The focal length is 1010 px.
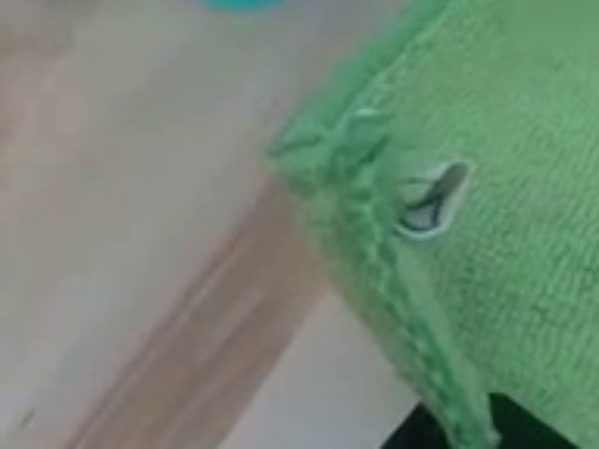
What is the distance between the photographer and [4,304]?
23.8cm

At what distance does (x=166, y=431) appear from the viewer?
216mm

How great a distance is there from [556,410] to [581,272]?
0.091ft

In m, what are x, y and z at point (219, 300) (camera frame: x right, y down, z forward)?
(-0.017, 0.017, 0.228)

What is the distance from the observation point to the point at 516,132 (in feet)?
0.680

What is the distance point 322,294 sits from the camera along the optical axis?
0.732ft

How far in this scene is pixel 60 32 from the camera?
0.272m

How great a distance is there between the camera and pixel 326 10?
0.259 meters

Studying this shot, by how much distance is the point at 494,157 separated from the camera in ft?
0.666

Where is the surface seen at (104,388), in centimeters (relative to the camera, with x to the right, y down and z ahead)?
(-4.2, 3.6, 22.4)

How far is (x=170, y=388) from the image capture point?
22.1cm

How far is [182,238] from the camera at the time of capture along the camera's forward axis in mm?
237

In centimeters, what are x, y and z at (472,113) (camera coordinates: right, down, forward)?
(3.7, -2.3, 21.2)

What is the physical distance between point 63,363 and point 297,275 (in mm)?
56
